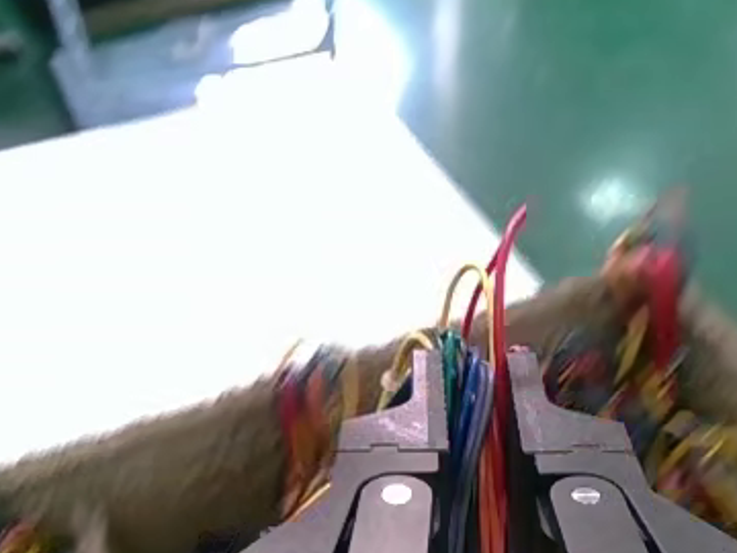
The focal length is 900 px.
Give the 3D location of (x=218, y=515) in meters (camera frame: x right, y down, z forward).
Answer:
(-0.064, 0.103, 0.378)

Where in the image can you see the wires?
(473, 484)

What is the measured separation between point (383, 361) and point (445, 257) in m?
0.376

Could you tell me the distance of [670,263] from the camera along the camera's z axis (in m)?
0.379

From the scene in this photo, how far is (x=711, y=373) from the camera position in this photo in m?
0.374

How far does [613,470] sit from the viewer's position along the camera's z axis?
0.379 ft

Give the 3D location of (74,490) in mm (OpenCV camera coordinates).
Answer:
(-115, 84, 350)

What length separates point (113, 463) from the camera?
35.0cm

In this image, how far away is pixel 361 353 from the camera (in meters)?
0.368

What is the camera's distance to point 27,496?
344 millimetres

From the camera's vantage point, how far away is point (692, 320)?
1.253 feet

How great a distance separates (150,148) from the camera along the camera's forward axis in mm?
897
